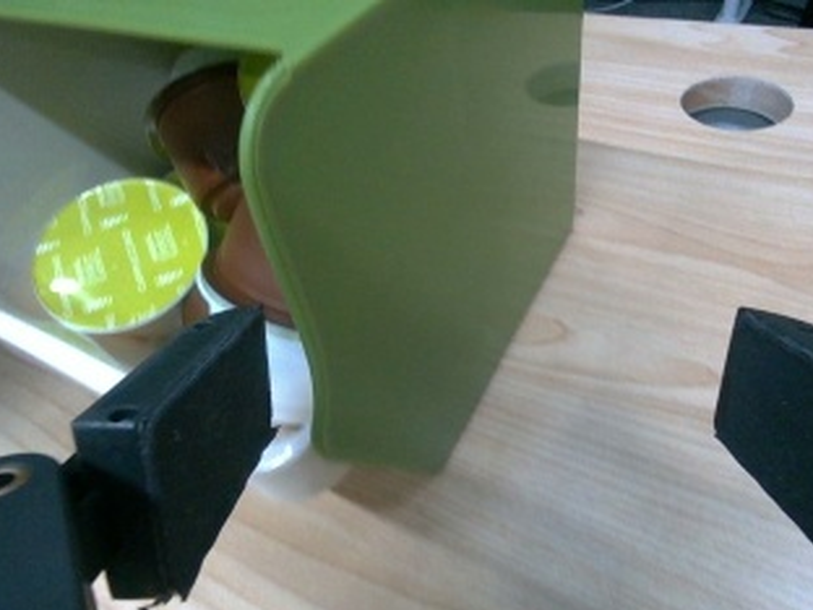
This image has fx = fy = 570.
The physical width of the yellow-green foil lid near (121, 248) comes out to 5.1 cm.
